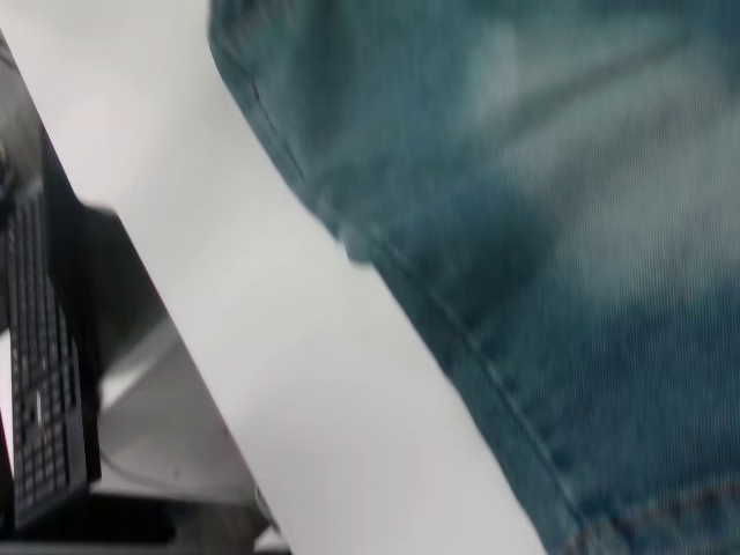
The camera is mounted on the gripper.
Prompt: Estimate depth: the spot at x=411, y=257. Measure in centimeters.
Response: Somewhere near 29 centimeters.

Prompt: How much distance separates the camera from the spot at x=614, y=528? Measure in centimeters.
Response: The depth is 24 centimeters.

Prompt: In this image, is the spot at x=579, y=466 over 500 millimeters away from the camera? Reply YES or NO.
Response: NO

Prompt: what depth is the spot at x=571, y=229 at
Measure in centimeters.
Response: The camera is 28 centimeters from the spot at x=571, y=229.

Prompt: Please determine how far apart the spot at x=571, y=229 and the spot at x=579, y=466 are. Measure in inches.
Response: Roughly 4 inches in a straight line.

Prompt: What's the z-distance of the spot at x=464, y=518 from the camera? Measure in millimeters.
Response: That's 271 millimeters.

